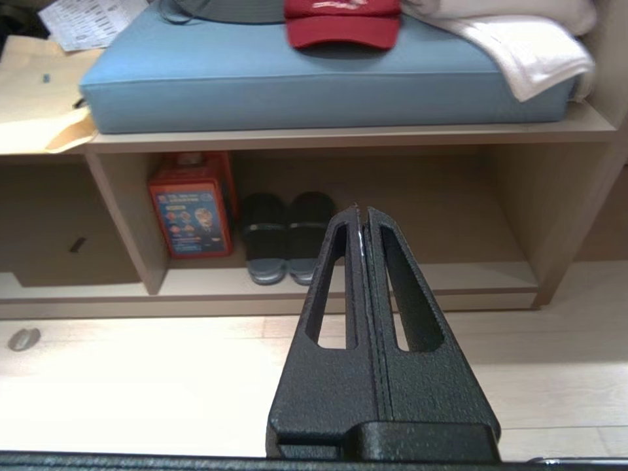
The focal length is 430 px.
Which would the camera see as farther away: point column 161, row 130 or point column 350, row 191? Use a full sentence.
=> Between point column 350, row 191 and point column 161, row 130, the one that lies farther from the camera is point column 350, row 191.
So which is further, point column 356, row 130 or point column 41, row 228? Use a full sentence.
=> Comparing point column 356, row 130 with point column 41, row 228, the object at greater depth is point column 41, row 228.
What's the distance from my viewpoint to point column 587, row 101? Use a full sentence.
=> The range from the camera to point column 587, row 101 is 678 mm.
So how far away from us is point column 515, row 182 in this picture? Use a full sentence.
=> Measured from the camera, point column 515, row 182 is 953 mm away.
